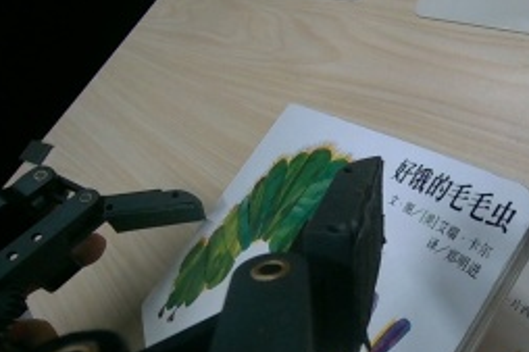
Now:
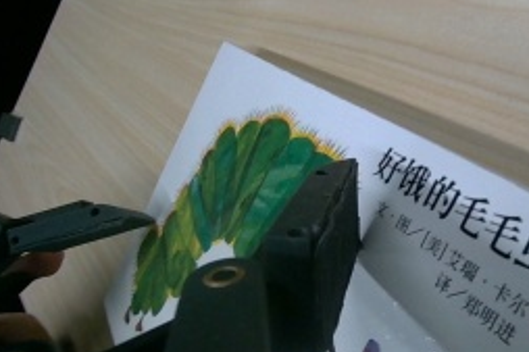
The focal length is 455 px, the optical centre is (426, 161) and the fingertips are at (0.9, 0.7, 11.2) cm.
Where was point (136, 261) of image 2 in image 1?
[179, 268]
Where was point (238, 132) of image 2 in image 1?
[289, 161]
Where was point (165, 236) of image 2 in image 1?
[210, 244]
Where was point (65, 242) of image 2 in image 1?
[147, 216]
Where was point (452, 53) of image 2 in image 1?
[476, 110]
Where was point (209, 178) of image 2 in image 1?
[258, 197]
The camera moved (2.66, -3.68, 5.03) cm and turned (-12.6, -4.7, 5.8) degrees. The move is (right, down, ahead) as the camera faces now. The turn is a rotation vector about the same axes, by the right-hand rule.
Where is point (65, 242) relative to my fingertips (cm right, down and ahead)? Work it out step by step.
Match in image 1: (147, 216)
Lens distortion: small
Corrected for the turn = (147, 216) rotated by (12.6, 4.7, -5.8) degrees = (200, 140)
Disparity in x = 200 − 65 = 135 px
Pixels from centre = 200 − 426 = -226 px
Depth = (focal length × move right − pixels from centre × move ahead) / disparity = (455 × 2.66 − (-226) × 5.03) / 135 = (1210.3 − (-1136.78)) / 135 = 2347.08 / 135 = 17.4 cm
Right of the camera ≈ -14.0 cm
Down from the camera ≈ 3.1 cm
Offset = (right, down, depth) − fingertips = (-14.0, 3.1, 17.4) − (0.9, 0.7, 11.2) = (-14.9, 2.4, 6.2) cm
Would the fingertips close on that exact spot? no
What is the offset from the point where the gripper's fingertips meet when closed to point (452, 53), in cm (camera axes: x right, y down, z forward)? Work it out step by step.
Match in image 1: (476, 110)
Lens distortion: small
Corrected for the turn = (476, 110) rotated by (12.6, 4.7, -5.8) degrees = (507, -4)
Disparity in y = -4 − 53 = -57 px
Pixels from centre = -4 − 161 = -165 px
Depth = (focal length × move down − pixels from centre × move ahead) / disparity = (455 × (-3.68) − (-165) × 5.03) / (-57) = (-1674.4 − (-829.95)) / (-57) = -844.45 / (-57) = 14.8 cm
Right of the camera = (x − centre x) × depth / focal length = (452 − 426) × 14.8 / 455 = 0.8 cm
Down from the camera = (y − centre y) × depth / focal length = (53 − 161) × 14.8 / 455 = -3.5 cm
Offset = (right, down, depth) − fingertips = (0.8, -3.5, 14.8) − (0.9, 0.7, 11.2) = (-0.1, -4.2, 3.6) cm
Would the fingertips close on that exact spot? no
